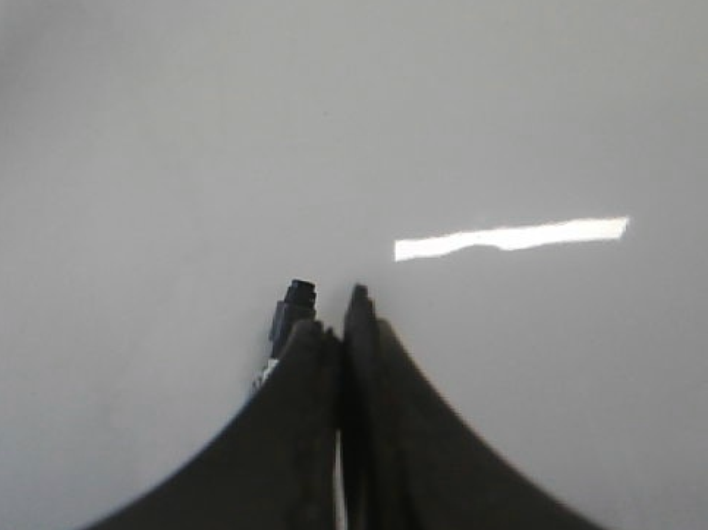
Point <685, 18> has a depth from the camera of 41.3 centimeters.
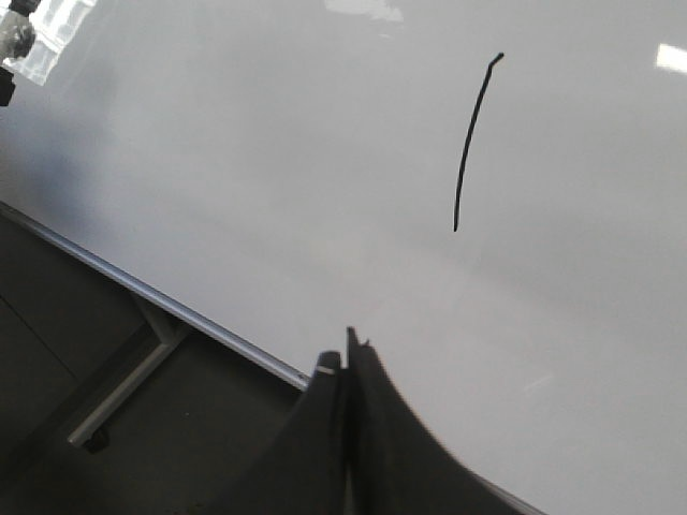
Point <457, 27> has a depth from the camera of 36.5 centimeters.
